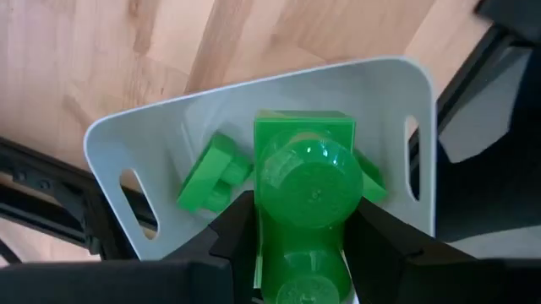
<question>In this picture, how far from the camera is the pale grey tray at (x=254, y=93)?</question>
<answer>About 9in.</answer>
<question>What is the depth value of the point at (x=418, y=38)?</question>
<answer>About 8in.</answer>
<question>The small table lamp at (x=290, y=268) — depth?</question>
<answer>I don't see any small table lamp in this image.</answer>
